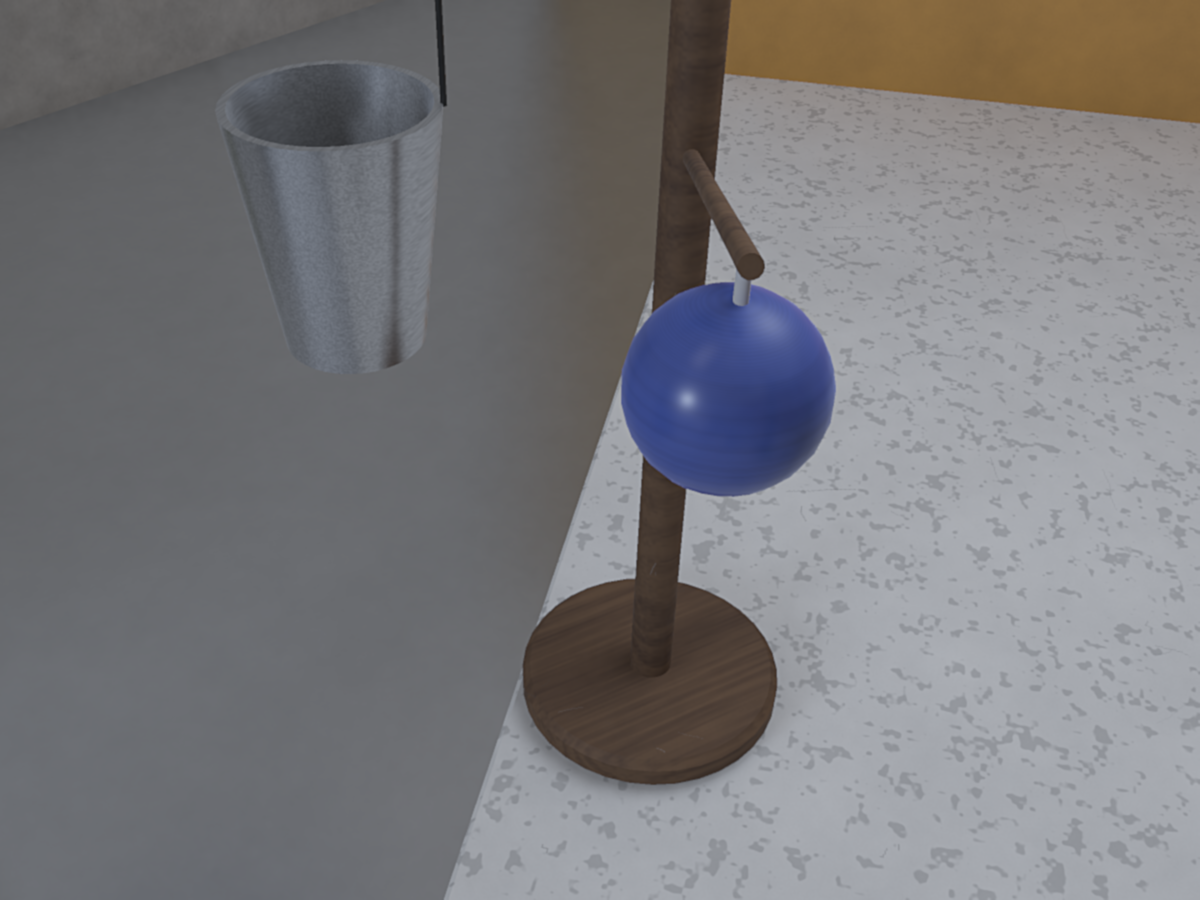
The camera is separated from point 1195,399 by 68.6 centimetres.
Of the ball at pixel 728,390 and point 723,609, the shallower in depth is the ball at pixel 728,390.
Checking point 635,727 against point 728,503, the farther from the camera turns out to be point 728,503.
Point 698,171 lies at roughly 32.2 centimetres from the camera.
The distance separating the ball at pixel 728,390 and point 1195,399 is roughly 54.6 centimetres.
